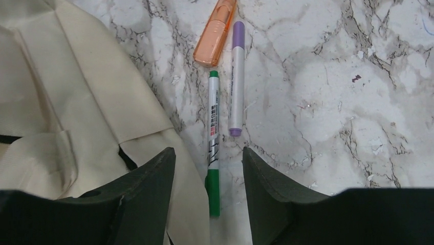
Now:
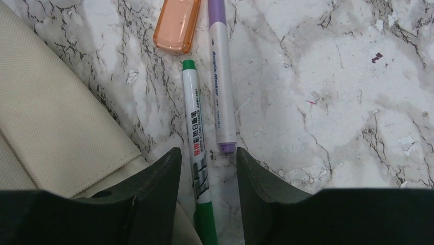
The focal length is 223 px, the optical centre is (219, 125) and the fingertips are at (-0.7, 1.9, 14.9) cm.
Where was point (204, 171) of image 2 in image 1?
[216, 147]
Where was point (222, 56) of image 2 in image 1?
[238, 69]
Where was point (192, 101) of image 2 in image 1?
[213, 99]
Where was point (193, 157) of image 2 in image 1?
[209, 136]
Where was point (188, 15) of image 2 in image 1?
[218, 41]
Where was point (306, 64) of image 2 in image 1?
[300, 79]
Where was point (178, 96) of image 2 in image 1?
[205, 95]
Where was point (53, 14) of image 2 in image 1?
[131, 36]
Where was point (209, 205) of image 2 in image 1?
[216, 172]
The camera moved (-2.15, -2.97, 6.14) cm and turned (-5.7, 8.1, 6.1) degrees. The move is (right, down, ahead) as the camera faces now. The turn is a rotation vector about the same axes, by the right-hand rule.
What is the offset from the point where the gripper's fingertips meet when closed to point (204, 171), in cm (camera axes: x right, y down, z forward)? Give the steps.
Same point in image 1: (216, 147)
Lens distortion: small
Corrected for the turn = (216, 147) rotated by (5.7, -8.1, -6.1) degrees = (186, 127)
Disparity in y = 127 - 171 = -44 px
Pixels from centre = 127 - 125 = 2 px
Depth = (focal length × move down - pixels from centre × move ahead) / disparity = (223 × (-2.97) - 2 × 6.14) / (-44) = (-662.31 - 12.28) / (-44) = -674.59 / (-44) = 15.3 cm
Right of the camera = (x - centre x) × depth / focal length = (204 - 219) × 15.3 / 223 = -1.0 cm
Down from the camera = (y - centre y) × depth / focal length = (171 - 125) × 15.3 / 223 = 3.2 cm
From the fingertips = (right, down, depth) - fingertips = (-1.0, 3.2, 15.3) - (-0.7, 1.9, 14.9) = (-0.3, 1.3, 0.4) cm
Would closing now pinch that exact spot? maybe
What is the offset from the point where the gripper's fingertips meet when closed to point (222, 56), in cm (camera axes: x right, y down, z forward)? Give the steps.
Same point in image 1: (238, 69)
Lens distortion: small
Corrected for the turn = (238, 69) rotated by (5.7, -8.1, -6.1) degrees = (199, 45)
Disparity in x = 199 - 222 = -23 px
Pixels from centre = 199 - 219 = -20 px
Depth = (focal length × move right - pixels from centre × move ahead) / disparity = (223 × (-2.15) - (-20) × 6.14) / (-23) = (-479.45 - (-122.8)) / (-23) = -356.65 / (-23) = 15.5 cm
Right of the camera = (x - centre x) × depth / focal length = (222 - 219) × 15.5 / 223 = 0.2 cm
Down from the camera = (y - centre y) × depth / focal length = (56 - 125) × 15.5 / 223 = -4.8 cm
From the fingertips = (right, down, depth) - fingertips = (0.2, -4.8, 15.5) - (-0.7, 1.9, 14.9) = (0.9, -6.7, 0.6) cm
Would closing now pinch that exact spot? no
